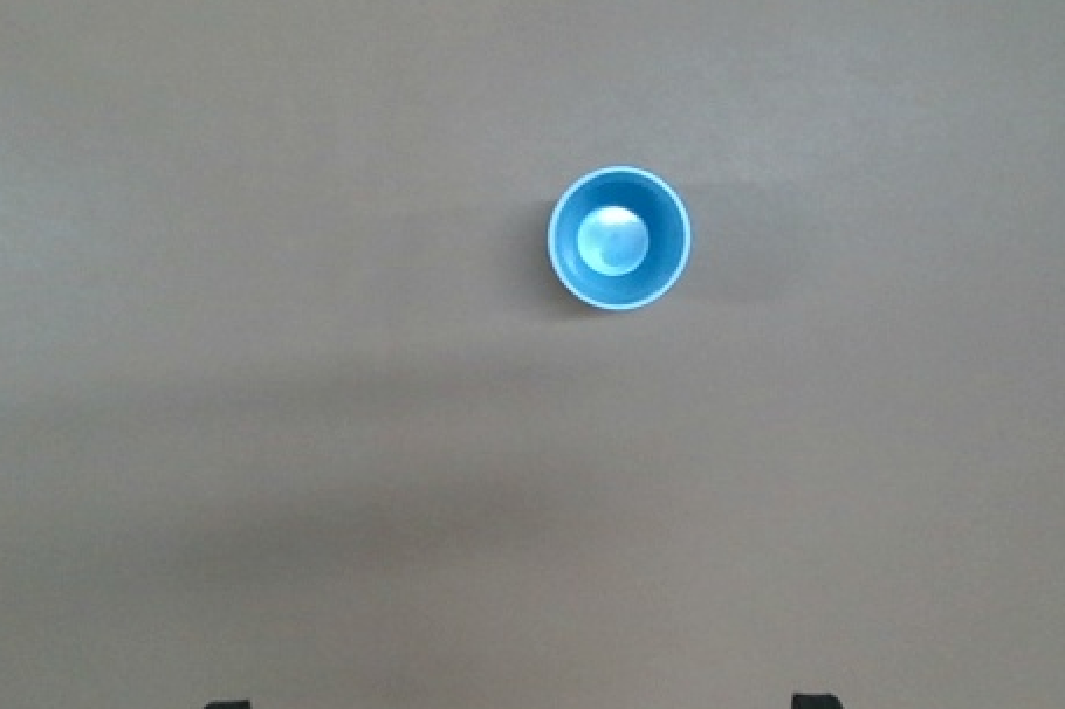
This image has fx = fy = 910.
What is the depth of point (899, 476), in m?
0.627
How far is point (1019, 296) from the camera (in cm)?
60.9
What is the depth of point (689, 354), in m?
0.617
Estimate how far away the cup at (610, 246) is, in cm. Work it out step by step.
Actual size: about 9.2 cm
Edge pixels: (569, 288), (670, 187)
Size in pixels = sqrt((670 - 569)^2 + (288 - 187)^2) = 143 px
Distance from the camera = focal length * actual size / size in pixels = 910 * 9.2 / 143 = 58.5 cm
